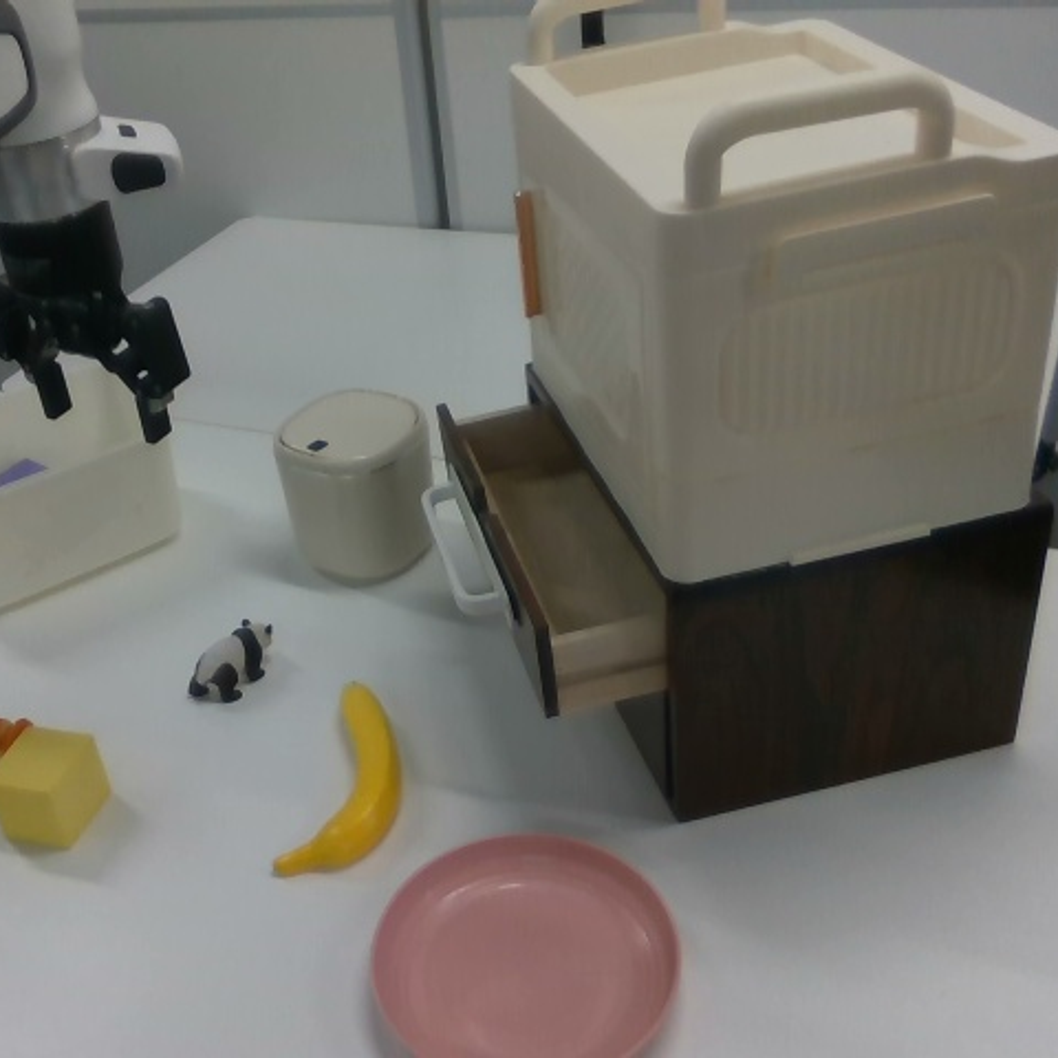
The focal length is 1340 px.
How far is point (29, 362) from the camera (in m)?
0.933
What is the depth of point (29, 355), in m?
0.929
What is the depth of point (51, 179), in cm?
80.3
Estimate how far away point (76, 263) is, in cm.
84.1
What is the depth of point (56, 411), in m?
0.962
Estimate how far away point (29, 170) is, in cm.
79.6
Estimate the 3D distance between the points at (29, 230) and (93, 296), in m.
0.058
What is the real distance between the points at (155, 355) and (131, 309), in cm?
3.3
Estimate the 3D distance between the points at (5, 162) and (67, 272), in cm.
7.9
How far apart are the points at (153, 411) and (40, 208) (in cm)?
15.7
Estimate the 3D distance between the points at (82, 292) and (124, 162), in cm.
8.8
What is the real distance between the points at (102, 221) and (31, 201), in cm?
5.3
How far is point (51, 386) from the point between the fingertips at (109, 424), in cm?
5.0
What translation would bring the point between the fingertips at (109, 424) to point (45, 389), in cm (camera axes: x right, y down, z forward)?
-4.5, -2.5, 0.0
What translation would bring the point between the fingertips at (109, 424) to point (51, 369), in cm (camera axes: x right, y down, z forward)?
-4.1, -3.9, 0.1
